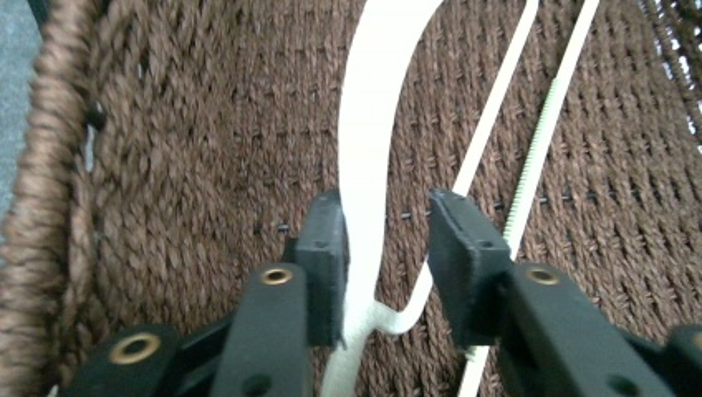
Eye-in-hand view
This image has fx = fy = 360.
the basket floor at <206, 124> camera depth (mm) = 135
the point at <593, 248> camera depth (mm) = 175
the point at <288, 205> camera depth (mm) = 178
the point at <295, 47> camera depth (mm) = 204
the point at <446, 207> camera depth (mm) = 93
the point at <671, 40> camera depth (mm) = 211
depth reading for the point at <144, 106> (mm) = 91
